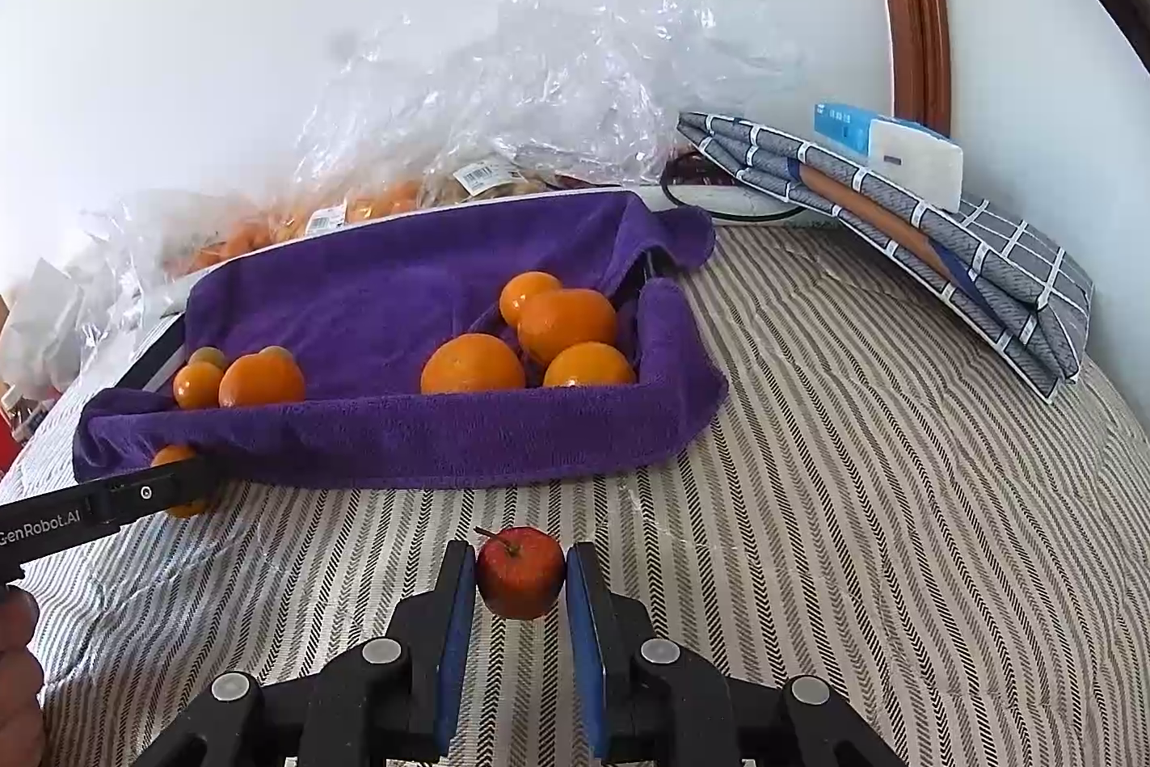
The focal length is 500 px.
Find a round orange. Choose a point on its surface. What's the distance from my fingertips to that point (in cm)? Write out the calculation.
Where the fingertips would meet: at (524, 565), depth ~ 12.9 cm
Round orange: at (508, 304), depth ~ 22.6 cm
Forward = object depth - fingertip depth = 22.6 - 12.9 = 9.7 cm
Right of the fingertips ~ -0.7 cm
Down from the fingertips ~ -9.4 cm
Total distance = sqrt(forward**2 + right**2 + down**2) = sqrt(9.7**2 + (-0.7)**2 + (-9.4)**2) = 13.5 cm
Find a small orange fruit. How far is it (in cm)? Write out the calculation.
Location: (472, 363)
Edges: (425, 366), (519, 359)
Size in pixels = sqrt((519 - 425)**2 + (366 - 359)**2) = 94 px
Actual size ~ 3.6 cm
Depth = focal length * actual size / size in pixels = 500 * 3.6 / 94 = 19.1 cm
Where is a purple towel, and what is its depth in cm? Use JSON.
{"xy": [360, 304], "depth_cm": 30.7}
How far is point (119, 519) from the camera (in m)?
0.136
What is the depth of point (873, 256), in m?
0.268
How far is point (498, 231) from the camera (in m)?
0.314
